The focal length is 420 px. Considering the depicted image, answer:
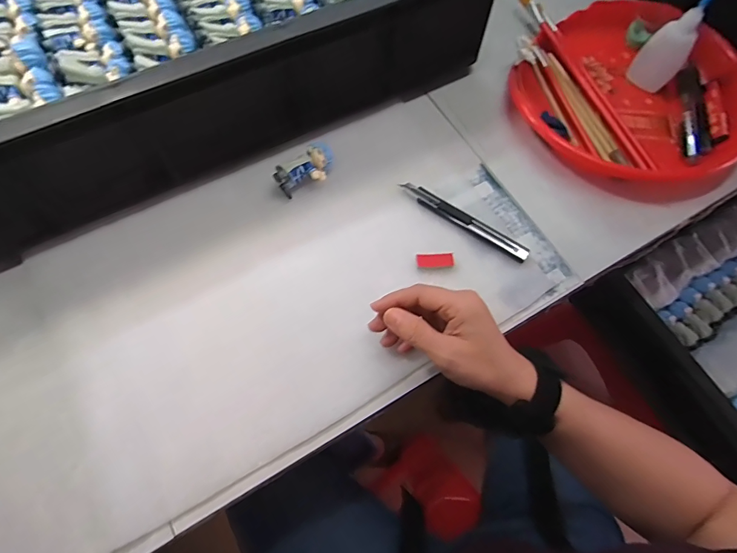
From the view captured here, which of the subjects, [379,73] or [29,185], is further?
[379,73]

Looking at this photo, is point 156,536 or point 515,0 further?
point 515,0

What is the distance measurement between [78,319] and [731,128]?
0.661 meters

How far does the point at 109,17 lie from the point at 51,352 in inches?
12.38

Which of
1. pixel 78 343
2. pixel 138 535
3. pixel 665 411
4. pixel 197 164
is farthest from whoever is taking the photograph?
pixel 665 411

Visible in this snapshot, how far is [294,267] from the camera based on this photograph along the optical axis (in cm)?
39.3

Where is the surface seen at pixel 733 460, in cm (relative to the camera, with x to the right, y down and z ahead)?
(43.7, 22.0, 50.4)

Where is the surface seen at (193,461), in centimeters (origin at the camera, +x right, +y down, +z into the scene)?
(-13.7, 14.5, 32.8)

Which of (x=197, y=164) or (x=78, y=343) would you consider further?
(x=197, y=164)

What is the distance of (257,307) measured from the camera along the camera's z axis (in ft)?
1.238

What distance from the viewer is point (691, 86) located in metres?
0.479

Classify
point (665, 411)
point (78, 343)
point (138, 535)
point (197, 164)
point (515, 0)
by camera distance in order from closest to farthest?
point (138, 535)
point (78, 343)
point (197, 164)
point (515, 0)
point (665, 411)

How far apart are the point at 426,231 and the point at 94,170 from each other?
12.04 inches

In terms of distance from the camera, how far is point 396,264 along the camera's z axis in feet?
1.272

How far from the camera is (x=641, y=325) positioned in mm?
538

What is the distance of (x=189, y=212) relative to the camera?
41.5 centimetres

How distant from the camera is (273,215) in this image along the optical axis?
411 millimetres

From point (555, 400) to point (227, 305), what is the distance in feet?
0.930

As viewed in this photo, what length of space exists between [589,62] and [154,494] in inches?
24.03

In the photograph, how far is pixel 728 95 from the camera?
453 mm

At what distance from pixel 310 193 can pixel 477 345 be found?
8.60 inches

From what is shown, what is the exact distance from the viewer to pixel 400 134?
1.439ft

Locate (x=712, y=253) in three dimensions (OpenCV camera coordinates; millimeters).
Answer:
(499, -33, 609)
